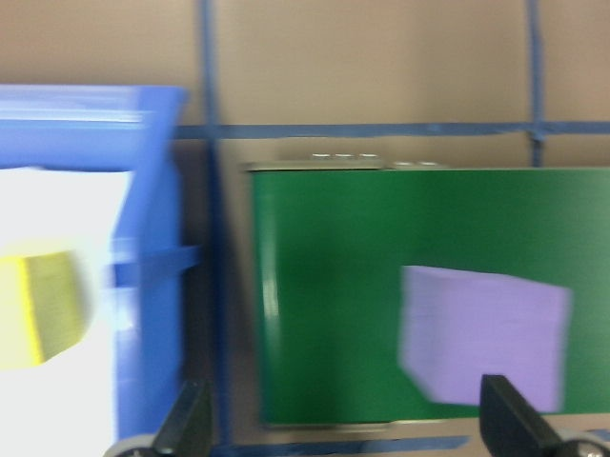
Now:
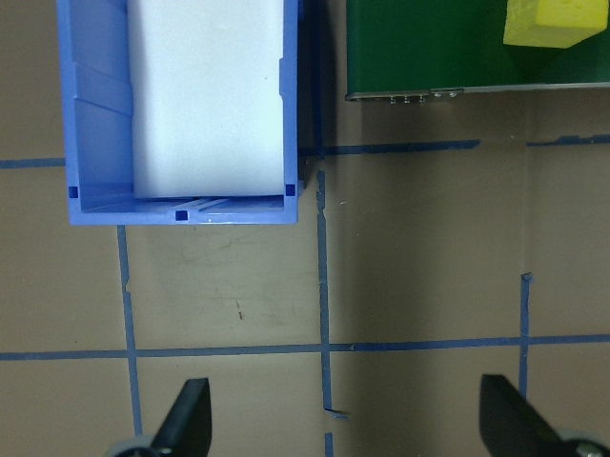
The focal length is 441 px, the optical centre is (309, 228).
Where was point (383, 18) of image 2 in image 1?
[313, 307]
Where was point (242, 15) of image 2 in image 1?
[96, 268]
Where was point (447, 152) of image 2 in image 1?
out of view
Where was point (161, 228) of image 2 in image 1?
out of view
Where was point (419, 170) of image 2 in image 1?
out of view
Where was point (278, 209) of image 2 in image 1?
out of view
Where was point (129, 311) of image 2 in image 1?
out of view
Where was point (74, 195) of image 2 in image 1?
out of view
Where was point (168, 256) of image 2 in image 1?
out of view
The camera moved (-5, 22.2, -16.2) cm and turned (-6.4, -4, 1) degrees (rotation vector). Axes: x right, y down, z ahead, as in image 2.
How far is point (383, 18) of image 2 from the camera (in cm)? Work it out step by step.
Match in image 1: (313, 307)
Lens distortion: small
Corrected for the turn = (313, 307) rotated by (6.4, 4, -1) degrees = (345, 257)
Shift in y = 257 - 18 = 239 px
Pixels from centre = 257 - 228 = 29 px
Depth = (focal length × move down - pixels from centre × move ahead) / shift = (441 × 22.2 - 29 × (-16.2)) / 239 = (9790.2 - (-469.8)) / 239 = 10260 / 239 = 42.9 cm
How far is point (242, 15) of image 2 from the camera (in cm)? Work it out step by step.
Match in image 1: (96, 268)
Lens distortion: small
Corrected for the turn = (96, 268) rotated by (6.4, 4, -1) degrees = (134, 221)
Shift in y = 221 - 15 = 206 px
Pixels from centre = 221 - 228 = -7 px
Depth = (focal length × move down - pixels from centre × move ahead) / shift = (441 × 22.2 - (-7) × (-16.2)) / 206 = (9790.2 - 113.4) / 206 = 9676.8 / 206 = 47.0 cm
